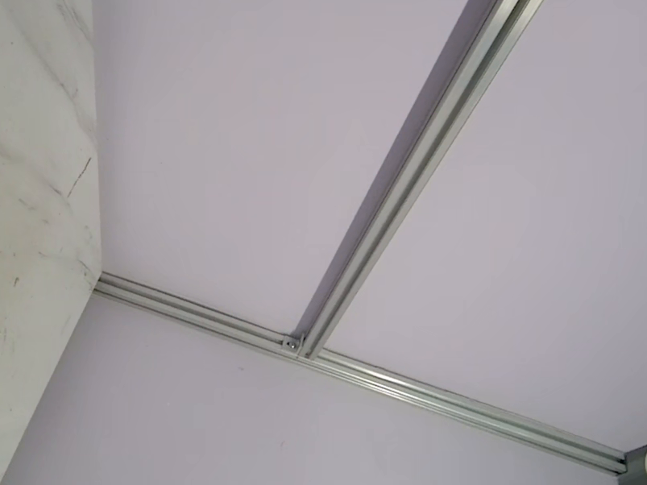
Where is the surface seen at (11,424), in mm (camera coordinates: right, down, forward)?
(-408, 225, 630)

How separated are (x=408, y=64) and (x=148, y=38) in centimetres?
27.4

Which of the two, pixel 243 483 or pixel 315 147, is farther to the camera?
pixel 243 483

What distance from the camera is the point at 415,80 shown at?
1.966ft

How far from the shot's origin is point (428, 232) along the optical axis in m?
0.73

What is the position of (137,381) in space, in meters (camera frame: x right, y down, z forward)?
(-0.312, 0.218, 0.855)

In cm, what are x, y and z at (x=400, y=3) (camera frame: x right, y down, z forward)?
(6.2, -20.2, 54.7)

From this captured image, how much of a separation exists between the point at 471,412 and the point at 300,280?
0.39 metres

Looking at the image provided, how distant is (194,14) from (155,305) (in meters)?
0.51

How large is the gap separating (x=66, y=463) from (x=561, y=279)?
2.364ft

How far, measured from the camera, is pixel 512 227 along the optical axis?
0.71 meters

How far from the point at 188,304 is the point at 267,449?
0.27 m

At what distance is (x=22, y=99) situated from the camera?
1.445 feet

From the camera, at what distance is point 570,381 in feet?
3.00

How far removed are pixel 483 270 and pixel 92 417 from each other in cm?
60.6

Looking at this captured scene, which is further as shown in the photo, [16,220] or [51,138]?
[51,138]

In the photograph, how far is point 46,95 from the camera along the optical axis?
0.49 meters

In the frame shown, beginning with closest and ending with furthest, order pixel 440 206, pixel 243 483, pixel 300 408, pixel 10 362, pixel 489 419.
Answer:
pixel 10 362, pixel 440 206, pixel 243 483, pixel 300 408, pixel 489 419

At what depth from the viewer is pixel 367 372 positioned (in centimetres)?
97.6

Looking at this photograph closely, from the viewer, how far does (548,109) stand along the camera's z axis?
1.944 ft

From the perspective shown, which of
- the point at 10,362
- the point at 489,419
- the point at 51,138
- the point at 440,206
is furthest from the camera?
the point at 489,419

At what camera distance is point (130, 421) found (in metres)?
0.81
